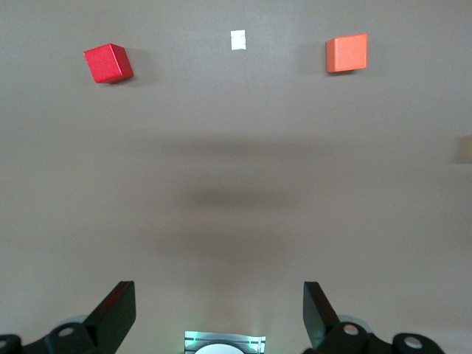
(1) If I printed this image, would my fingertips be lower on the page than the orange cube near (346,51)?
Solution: Yep.
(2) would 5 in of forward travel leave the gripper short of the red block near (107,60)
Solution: Yep.
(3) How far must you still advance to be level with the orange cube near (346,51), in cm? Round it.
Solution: About 29 cm.
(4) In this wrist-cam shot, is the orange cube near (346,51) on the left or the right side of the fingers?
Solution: Right.
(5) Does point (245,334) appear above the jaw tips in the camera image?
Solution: Nope.
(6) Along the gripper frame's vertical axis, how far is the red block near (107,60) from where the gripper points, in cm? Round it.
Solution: Up: 22 cm.
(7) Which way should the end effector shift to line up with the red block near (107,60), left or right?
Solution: Left.
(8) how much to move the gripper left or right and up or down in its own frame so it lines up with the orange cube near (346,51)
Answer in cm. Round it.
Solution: Right: 18 cm, then up: 23 cm.
